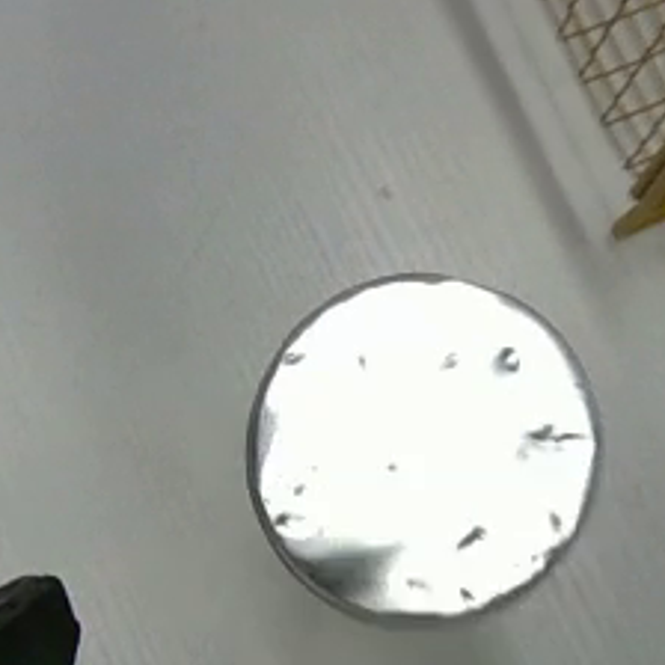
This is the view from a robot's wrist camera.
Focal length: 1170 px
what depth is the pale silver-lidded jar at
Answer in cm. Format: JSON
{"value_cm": 18.2}
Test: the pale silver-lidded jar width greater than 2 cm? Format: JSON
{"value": true}
